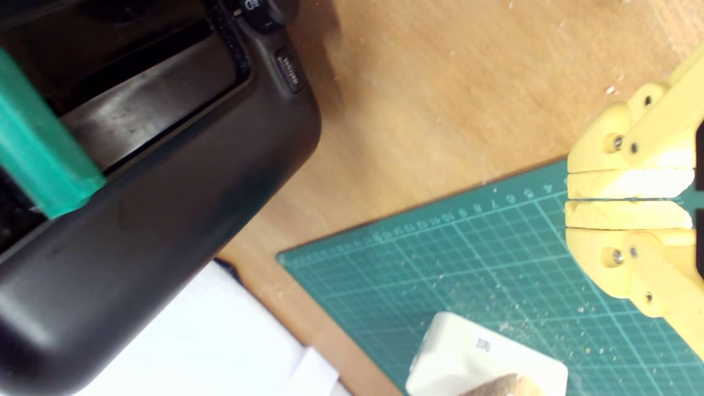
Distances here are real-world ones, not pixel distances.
Q1. How far is the point at [235, 297] from the point at [594, 90]? Tell me briefly.
A1. I get 52.5cm.

Q2. How far is the point at [359, 92] from the point at [529, 73]? Tell me briefly.
A2. I get 11.9cm.

Q3. How far is the point at [38, 157] from the point at [309, 377]? Tell me briefly.
A3. I get 59.6cm.

